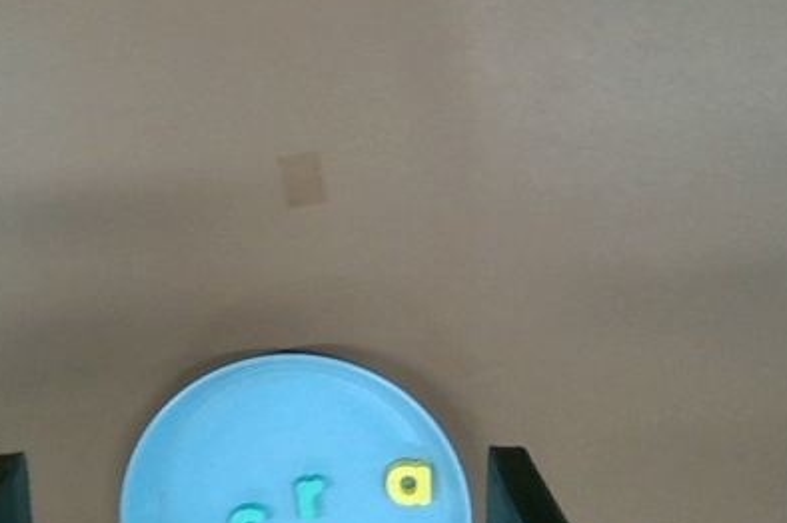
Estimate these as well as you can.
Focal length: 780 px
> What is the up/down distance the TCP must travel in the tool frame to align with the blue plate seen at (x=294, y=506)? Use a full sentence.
In the gripper frame, the vertical correction needed to align with the blue plate seen at (x=294, y=506) is 0.158m down.
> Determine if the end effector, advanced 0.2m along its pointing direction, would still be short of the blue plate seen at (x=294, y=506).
Yes.
